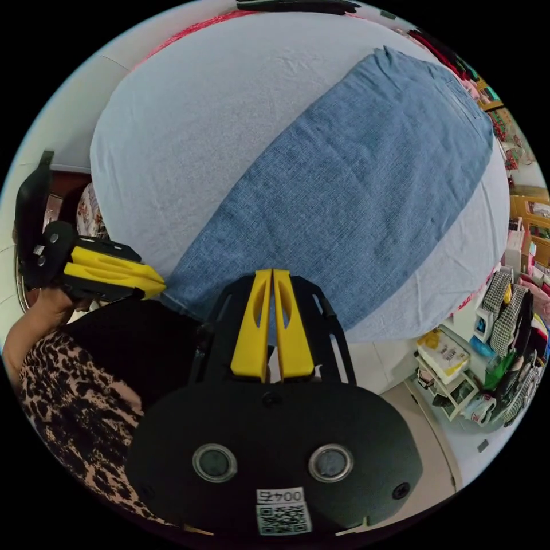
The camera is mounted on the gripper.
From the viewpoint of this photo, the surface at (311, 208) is 0.174 m away.
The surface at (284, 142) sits 0.150 m from the camera.
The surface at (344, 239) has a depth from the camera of 0.180 m.
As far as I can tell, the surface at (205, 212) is 0.184 m from the camera.
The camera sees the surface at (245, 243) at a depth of 0.192 m.
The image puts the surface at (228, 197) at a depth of 0.175 m.
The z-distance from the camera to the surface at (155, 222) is 0.189 m.
